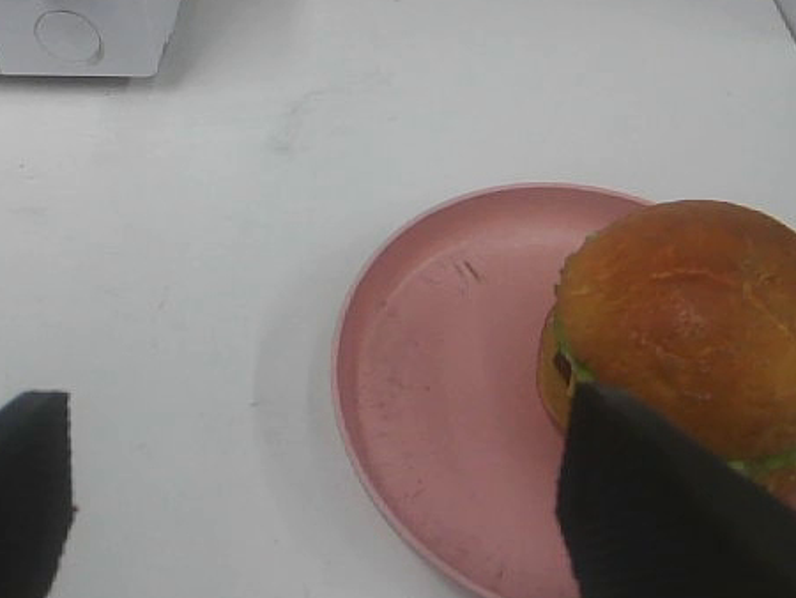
In the gripper's forward direction, the gap from the tips to the pink plate located at <439, 397> measures 23 centimetres.
Measured against the claw, the pink plate located at <439, 397> lies right.
